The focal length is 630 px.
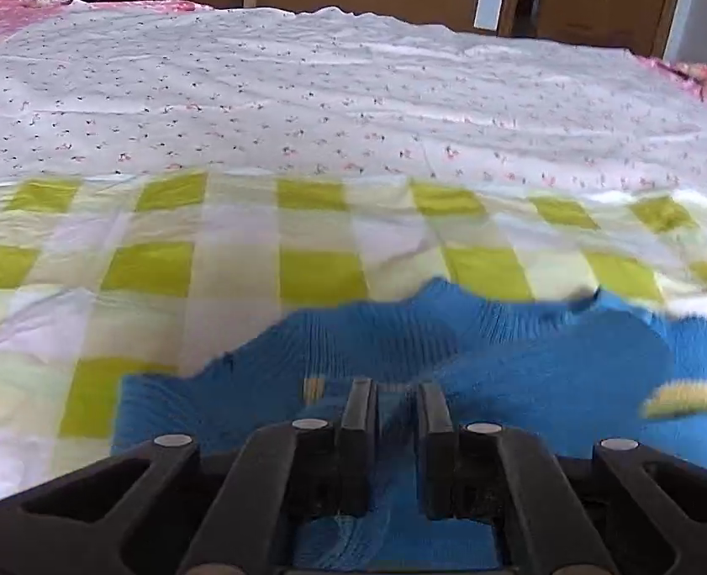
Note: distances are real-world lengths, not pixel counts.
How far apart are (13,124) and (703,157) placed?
0.820 metres

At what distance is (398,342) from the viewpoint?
1.122 ft

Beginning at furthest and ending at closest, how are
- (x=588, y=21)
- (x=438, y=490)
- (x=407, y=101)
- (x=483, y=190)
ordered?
(x=588, y=21) → (x=407, y=101) → (x=483, y=190) → (x=438, y=490)

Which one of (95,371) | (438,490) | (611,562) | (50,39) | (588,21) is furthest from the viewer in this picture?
(588,21)

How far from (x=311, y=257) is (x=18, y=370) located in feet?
0.676

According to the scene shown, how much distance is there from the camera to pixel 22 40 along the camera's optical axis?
2.764ft

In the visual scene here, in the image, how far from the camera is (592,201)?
57.5cm

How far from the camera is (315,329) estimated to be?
1.114 ft

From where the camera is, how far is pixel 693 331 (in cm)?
37.7

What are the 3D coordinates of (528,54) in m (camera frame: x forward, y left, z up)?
(1.024, -0.306, 0.411)

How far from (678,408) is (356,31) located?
90.3 cm

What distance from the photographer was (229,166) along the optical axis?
1.768 ft

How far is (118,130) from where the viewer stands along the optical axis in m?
0.604

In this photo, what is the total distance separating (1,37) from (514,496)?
1.066 m

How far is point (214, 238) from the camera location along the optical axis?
42.4 cm

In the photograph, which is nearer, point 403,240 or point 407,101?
point 403,240

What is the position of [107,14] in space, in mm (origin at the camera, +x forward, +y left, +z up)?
(1002, 457, 486)

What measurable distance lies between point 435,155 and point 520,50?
58.1 cm

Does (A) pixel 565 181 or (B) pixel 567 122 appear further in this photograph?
(B) pixel 567 122

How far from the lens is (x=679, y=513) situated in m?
0.069

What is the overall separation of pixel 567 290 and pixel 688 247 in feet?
0.570

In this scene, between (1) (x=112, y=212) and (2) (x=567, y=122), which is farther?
(2) (x=567, y=122)

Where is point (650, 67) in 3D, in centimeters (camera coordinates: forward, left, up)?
(114.2, -61.4, 45.4)
